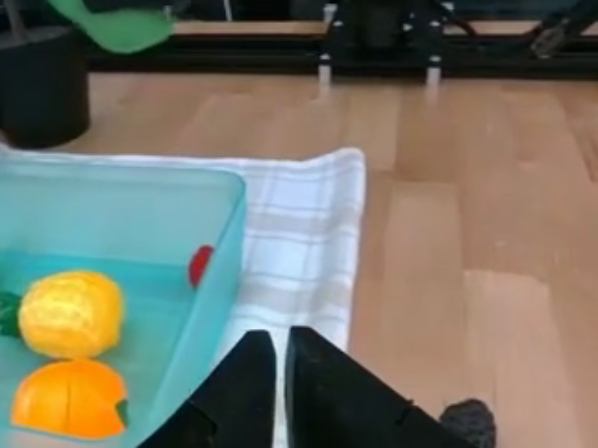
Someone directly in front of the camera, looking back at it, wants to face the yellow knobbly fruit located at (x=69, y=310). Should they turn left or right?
right
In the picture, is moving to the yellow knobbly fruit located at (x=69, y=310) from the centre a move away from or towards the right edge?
away from
